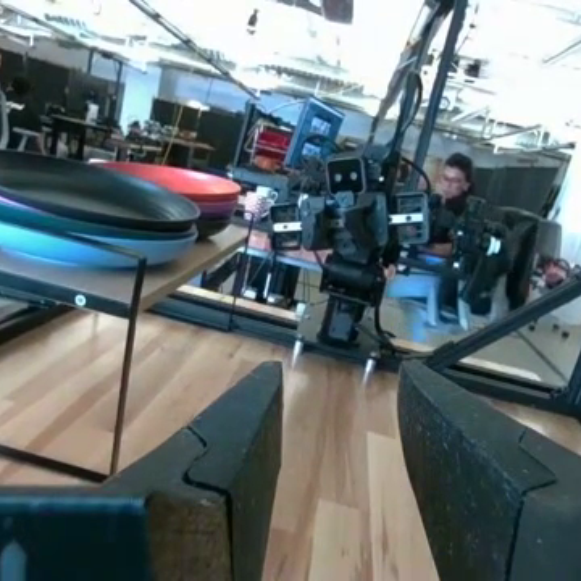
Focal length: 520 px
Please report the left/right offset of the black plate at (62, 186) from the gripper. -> 22.9 centimetres left.
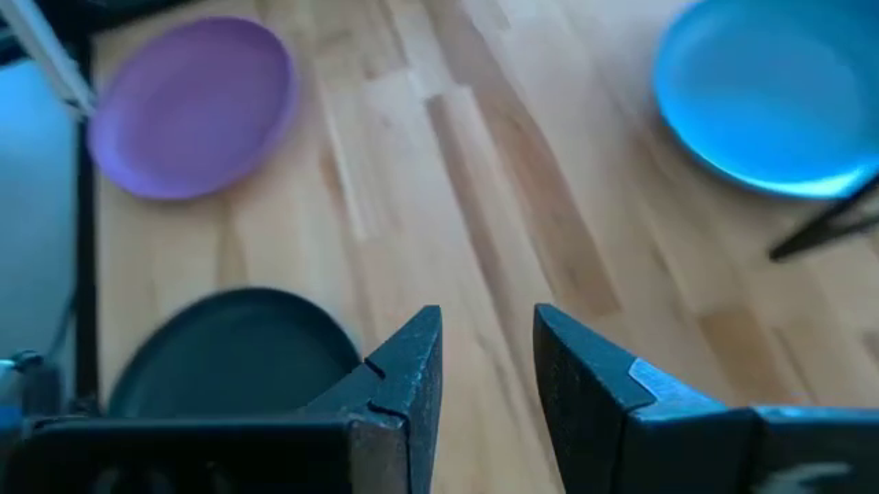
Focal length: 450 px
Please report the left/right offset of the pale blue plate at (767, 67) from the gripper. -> 25.0 centimetres right.
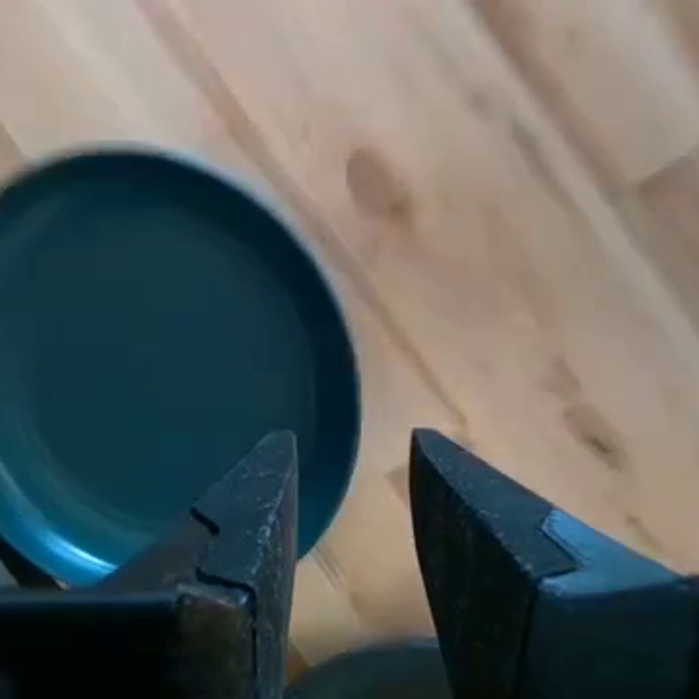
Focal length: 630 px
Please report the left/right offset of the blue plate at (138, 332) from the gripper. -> 8.1 centimetres left.
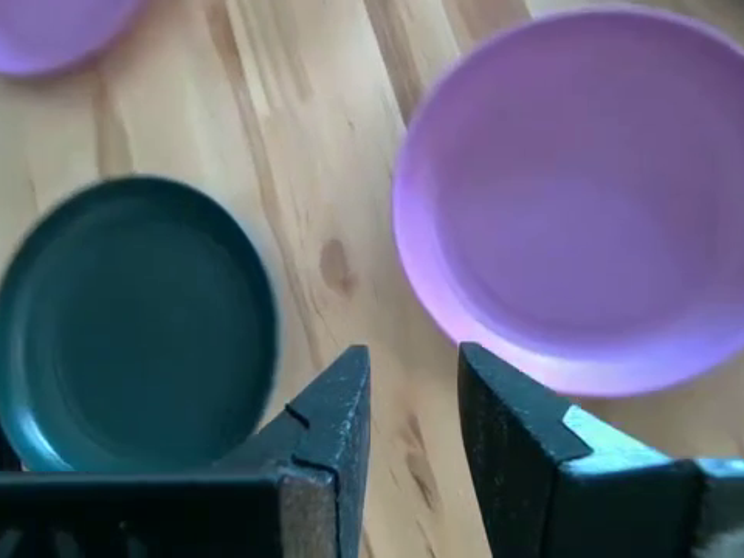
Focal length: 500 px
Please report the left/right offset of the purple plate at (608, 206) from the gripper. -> 11.8 centimetres right.
